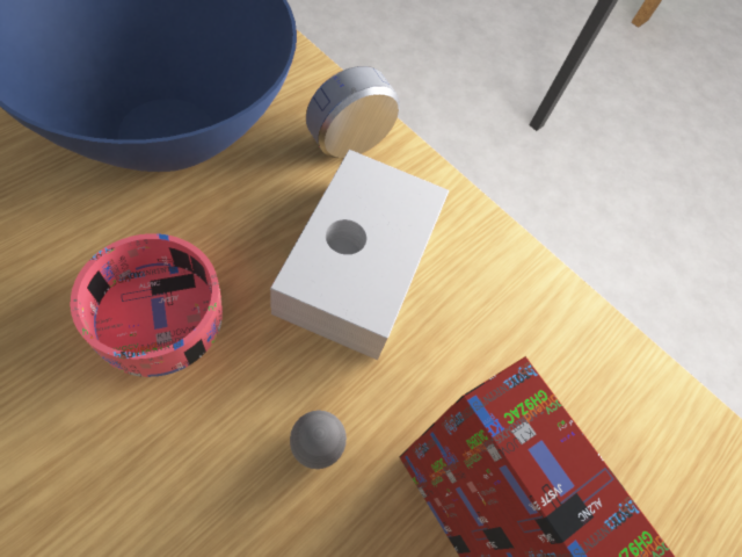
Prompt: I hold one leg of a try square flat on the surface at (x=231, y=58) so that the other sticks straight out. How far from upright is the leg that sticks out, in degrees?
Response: 54

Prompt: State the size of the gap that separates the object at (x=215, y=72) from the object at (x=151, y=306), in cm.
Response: 5

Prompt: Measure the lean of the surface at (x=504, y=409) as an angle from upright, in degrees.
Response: 90

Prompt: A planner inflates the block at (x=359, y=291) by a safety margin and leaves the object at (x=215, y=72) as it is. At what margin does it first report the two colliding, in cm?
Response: 8

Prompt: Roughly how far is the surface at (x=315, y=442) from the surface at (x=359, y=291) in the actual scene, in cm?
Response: 11

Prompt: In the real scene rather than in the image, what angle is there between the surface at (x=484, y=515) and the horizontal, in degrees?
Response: 90

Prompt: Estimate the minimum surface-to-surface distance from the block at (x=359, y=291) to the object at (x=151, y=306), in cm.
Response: 4

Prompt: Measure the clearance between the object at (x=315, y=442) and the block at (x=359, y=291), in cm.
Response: 6

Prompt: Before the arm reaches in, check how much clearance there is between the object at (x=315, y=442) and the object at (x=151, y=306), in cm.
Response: 9

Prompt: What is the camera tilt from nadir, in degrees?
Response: 29

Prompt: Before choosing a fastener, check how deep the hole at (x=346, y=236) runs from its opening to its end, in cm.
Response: 3

